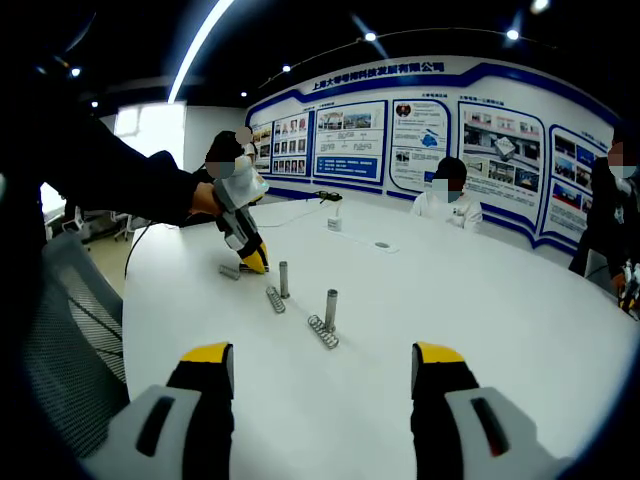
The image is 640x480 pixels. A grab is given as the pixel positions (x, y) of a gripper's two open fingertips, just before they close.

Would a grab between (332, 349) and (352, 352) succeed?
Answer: No

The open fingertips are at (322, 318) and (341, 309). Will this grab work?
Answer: Yes

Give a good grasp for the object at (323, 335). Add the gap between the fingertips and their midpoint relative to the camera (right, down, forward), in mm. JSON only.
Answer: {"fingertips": [[316, 305], [345, 321]], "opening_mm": 46, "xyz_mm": [8, 78, 244]}

